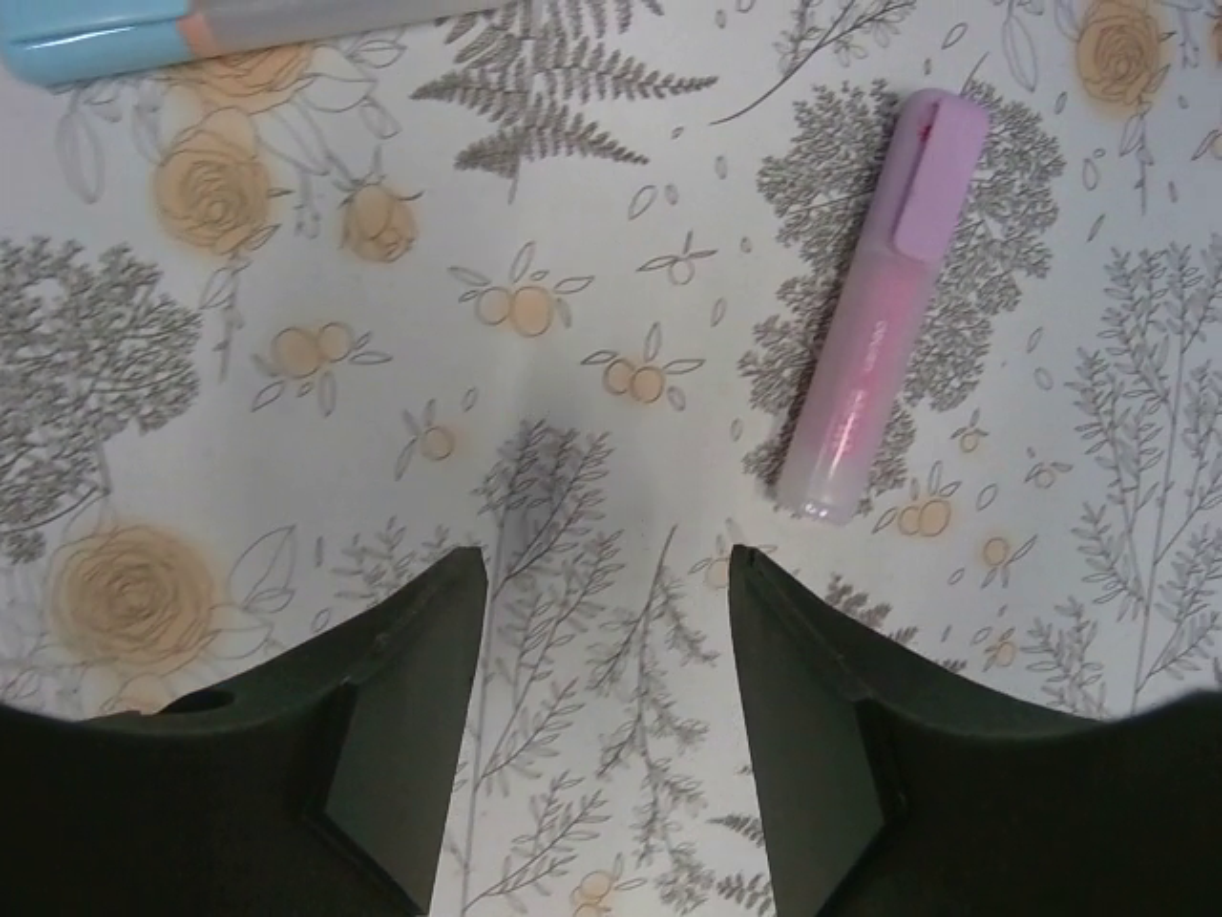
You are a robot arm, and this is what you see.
Query: If an outpainting tool extended the scene outward past the blue-capped highlighter at <58, 42>, away from the pink highlighter at <944, 128>, which border would grow, right or left?
Result: Left
Query: Someone faces the lens and wants the pink highlighter at <944, 128>. Starting from the blue-capped highlighter at <58, 42>, which way should they reach, their right or left?
Result: Left
